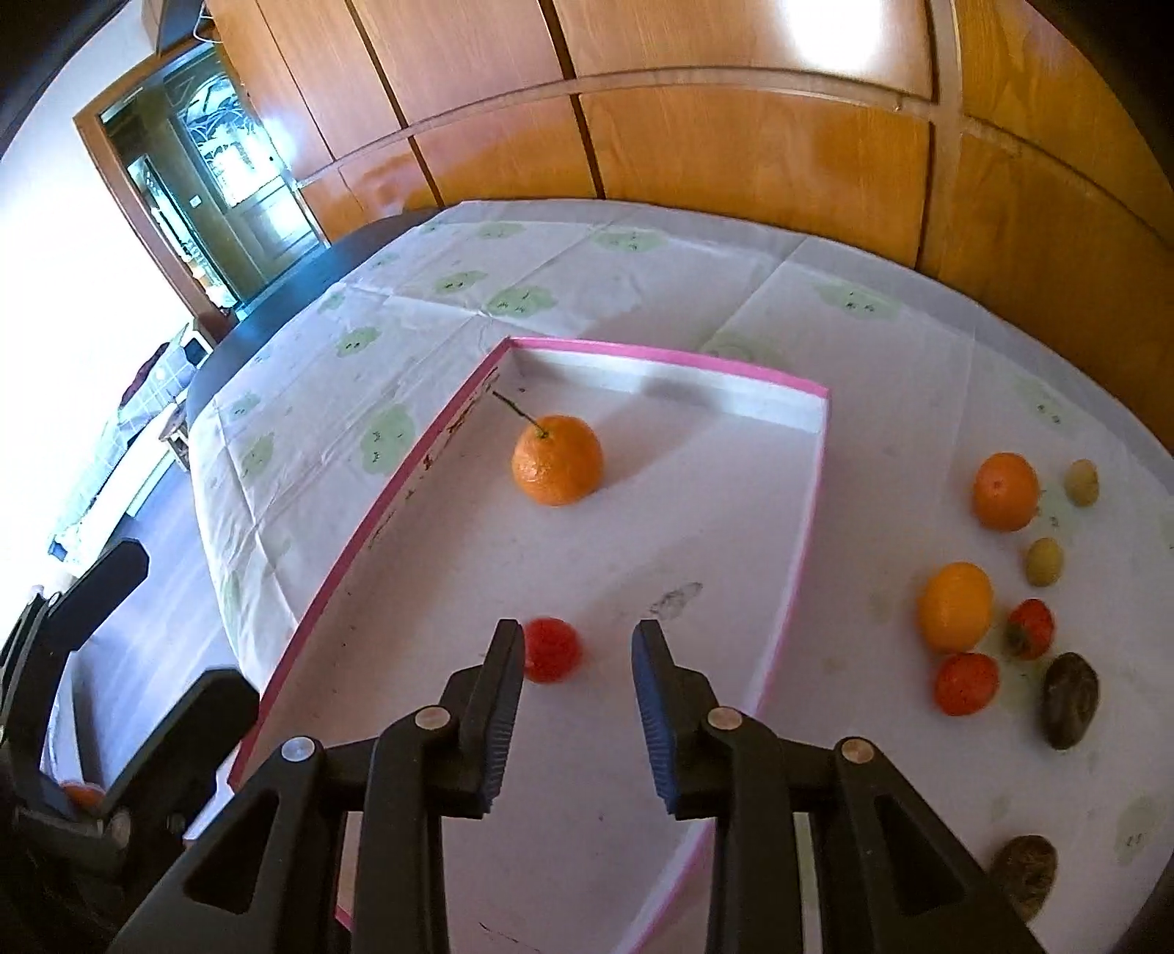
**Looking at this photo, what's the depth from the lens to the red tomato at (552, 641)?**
The red tomato at (552, 641) has a depth from the camera of 160 mm.

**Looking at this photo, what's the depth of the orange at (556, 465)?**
The orange at (556, 465) has a depth from the camera of 190 mm.

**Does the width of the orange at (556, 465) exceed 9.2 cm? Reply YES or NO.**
NO

